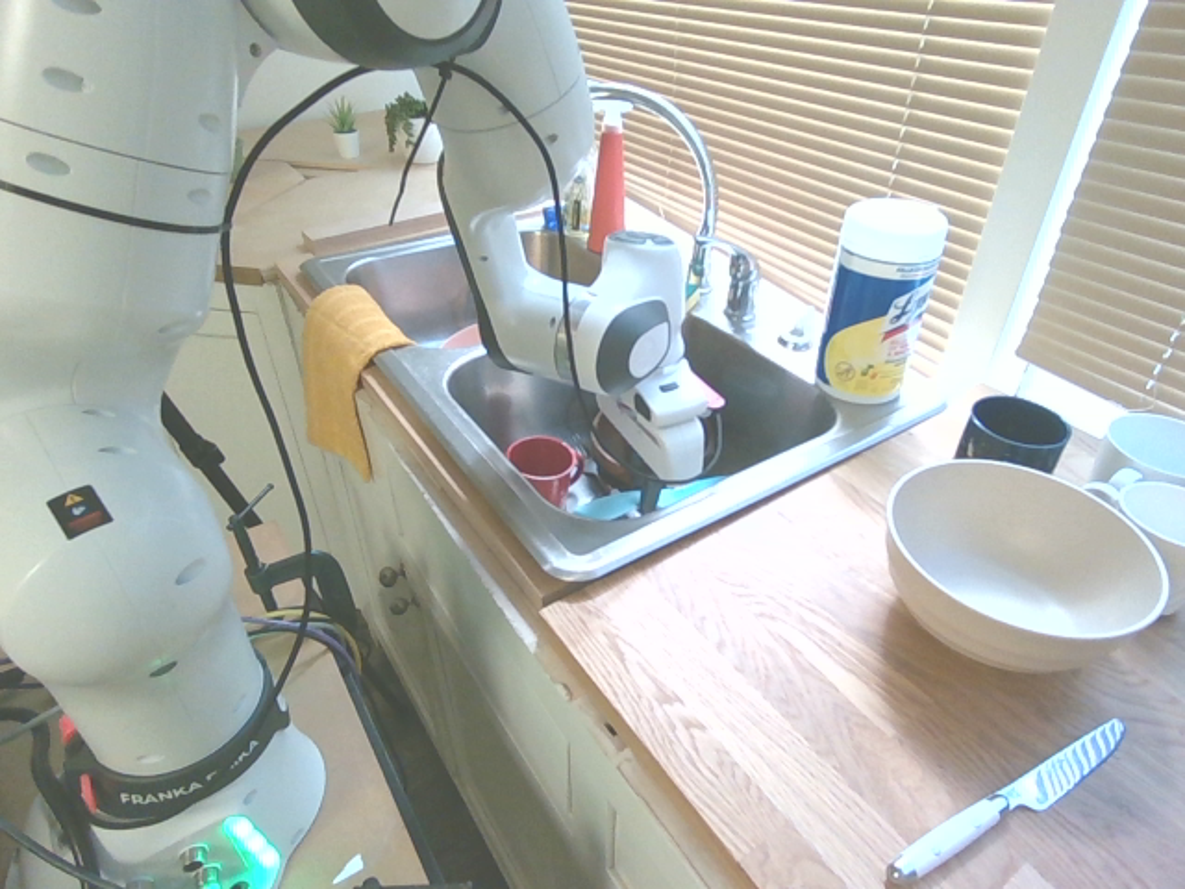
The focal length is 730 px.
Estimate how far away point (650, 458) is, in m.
0.808
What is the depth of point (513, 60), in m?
0.436
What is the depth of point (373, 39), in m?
0.325
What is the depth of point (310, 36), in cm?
34.9
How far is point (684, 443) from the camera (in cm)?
75.2
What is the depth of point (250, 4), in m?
0.353
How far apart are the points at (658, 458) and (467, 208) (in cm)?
34.3
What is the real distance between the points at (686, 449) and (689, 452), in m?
0.007
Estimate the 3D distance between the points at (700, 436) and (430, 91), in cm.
42.5
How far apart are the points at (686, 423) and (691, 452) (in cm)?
3.2
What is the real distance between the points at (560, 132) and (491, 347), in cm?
27.0
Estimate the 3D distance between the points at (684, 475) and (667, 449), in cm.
4.0
